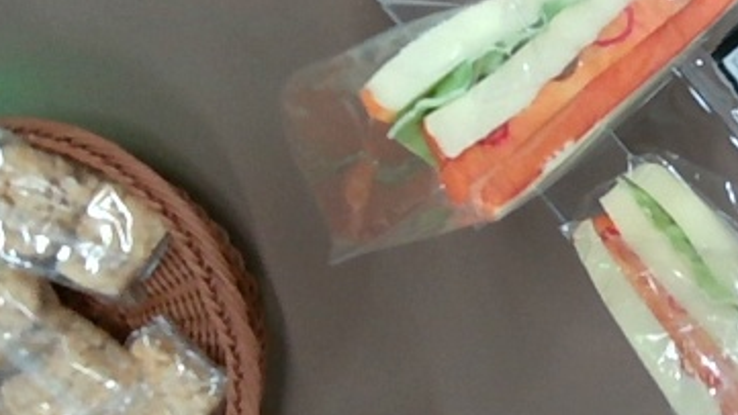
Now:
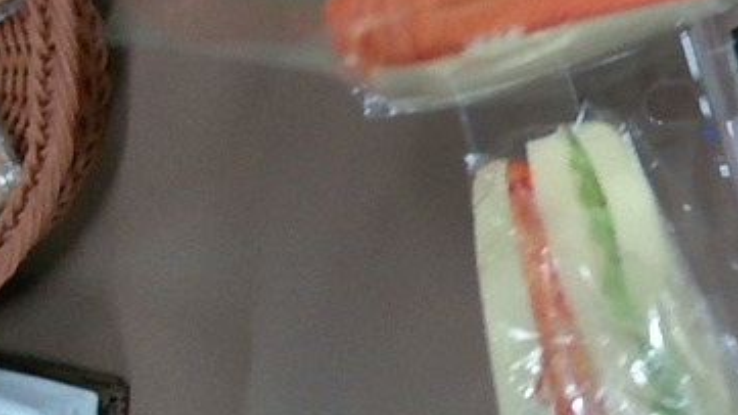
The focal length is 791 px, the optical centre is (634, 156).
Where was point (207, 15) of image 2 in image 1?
[304, 193]
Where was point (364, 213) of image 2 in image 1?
[490, 294]
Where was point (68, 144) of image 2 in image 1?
[251, 336]
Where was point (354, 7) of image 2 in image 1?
[464, 175]
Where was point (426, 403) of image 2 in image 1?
out of view
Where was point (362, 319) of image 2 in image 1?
[524, 378]
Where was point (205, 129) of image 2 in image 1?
[340, 281]
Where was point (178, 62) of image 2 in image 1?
[298, 238]
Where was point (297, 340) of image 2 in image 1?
out of view
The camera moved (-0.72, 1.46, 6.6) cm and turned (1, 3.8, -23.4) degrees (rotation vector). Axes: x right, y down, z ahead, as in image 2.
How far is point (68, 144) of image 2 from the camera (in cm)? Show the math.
Match in image 1: (251, 336)
Lens distortion: too large to triangulate
Estimated depth ≈ 36.3 cm
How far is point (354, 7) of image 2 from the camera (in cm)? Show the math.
Match in image 1: (464, 175)
Lens distortion: small
With the camera's turn undone = (464, 175) rotated by (-1, -3.8, 23.4) degrees = (414, 108)
Shift in y = 108 − 7 = 101 px
Pixels from centre = 108 − 156 = -48 px
Depth = (focal length × move down − pixels from centre × move ahead) ÷ shift = (791 × 1.46 − (-48) × 6.6) ÷ 101 = (1154.86 − (-316.8)) ÷ 101 = 1471.66 ÷ 101 = 14.6 cm
